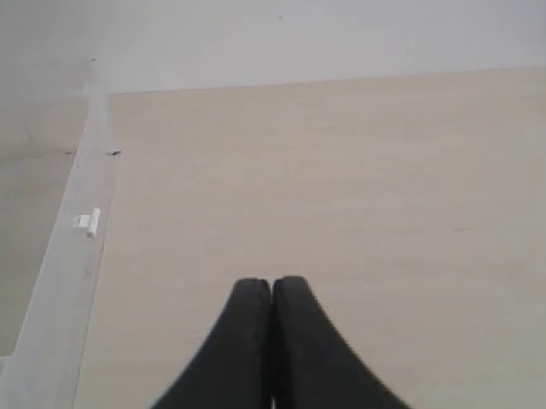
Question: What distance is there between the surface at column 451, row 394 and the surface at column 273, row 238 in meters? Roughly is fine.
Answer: 0.17

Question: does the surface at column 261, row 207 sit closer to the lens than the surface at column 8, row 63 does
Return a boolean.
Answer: true

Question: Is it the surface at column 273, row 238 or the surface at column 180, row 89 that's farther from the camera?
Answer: surface at column 180, row 89

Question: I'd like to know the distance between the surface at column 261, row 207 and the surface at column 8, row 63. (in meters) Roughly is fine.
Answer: 0.36

